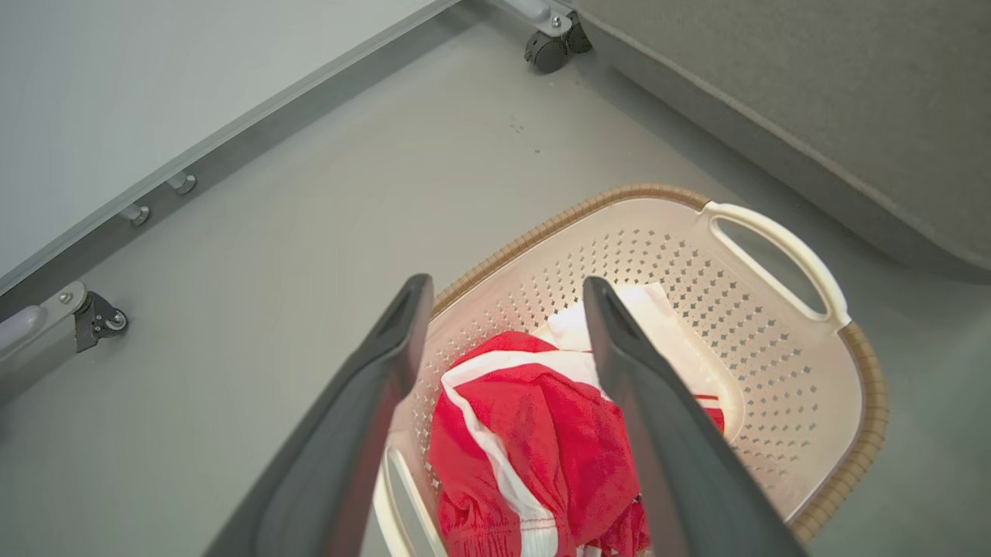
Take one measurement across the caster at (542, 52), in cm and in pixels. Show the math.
Real span: about 6.3 cm
Opposite edges: (526, 47), (565, 60)
Span in the image = sqrt((565 - 526)^2 + (60 - 47)^2) = 41 px
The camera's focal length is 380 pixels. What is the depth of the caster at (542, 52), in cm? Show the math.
Distance from the camera = focal length * real span / span in the image = 380 * 6.3 / 41 = 58.4 cm
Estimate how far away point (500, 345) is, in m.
0.338
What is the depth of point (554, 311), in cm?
38.5
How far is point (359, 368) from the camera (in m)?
0.074
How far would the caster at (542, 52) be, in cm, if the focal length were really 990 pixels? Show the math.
Distance from the camera = focal length * real span / span in the image = 990 * 6.3 / 41 = 152.1 cm
